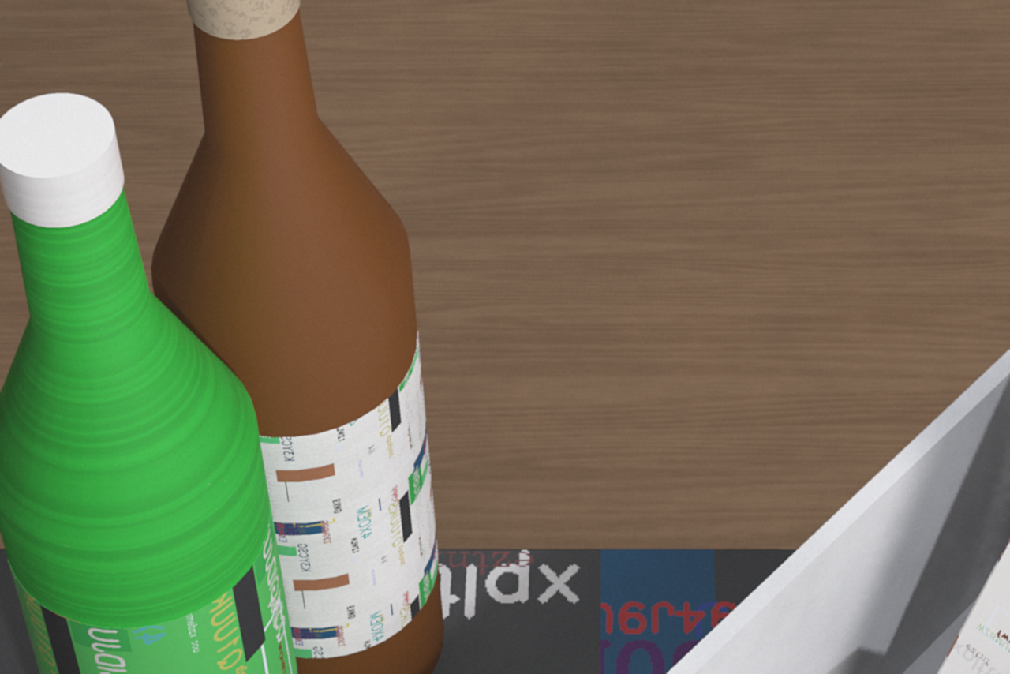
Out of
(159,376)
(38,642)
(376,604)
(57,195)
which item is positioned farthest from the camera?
(376,604)

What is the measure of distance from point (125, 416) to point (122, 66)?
1.460m

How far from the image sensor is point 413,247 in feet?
6.501

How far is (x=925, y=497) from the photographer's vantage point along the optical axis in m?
0.832

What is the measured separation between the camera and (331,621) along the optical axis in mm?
855

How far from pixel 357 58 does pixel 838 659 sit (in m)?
1.337

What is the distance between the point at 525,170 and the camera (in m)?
2.032

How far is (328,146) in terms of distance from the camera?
751mm

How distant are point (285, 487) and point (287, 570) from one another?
4.1 centimetres

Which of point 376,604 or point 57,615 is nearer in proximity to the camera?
point 57,615

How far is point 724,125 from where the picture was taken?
6.749ft

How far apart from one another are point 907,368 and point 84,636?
1.204 metres

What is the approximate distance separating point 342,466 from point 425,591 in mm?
92

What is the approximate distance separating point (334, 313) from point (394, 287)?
0.023 metres

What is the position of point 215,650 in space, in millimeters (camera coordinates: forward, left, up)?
(763, 82, -89)

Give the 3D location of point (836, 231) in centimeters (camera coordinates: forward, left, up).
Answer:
(197.6, -24.3, 7.7)

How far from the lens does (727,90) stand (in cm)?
208.4

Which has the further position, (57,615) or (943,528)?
(943,528)

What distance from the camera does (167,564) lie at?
2.384 feet

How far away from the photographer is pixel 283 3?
70.3cm

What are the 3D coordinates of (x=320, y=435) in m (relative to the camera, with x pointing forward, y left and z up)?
(0.789, 0.054, -0.029)

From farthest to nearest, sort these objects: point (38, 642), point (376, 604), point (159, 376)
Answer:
point (376, 604) > point (38, 642) > point (159, 376)
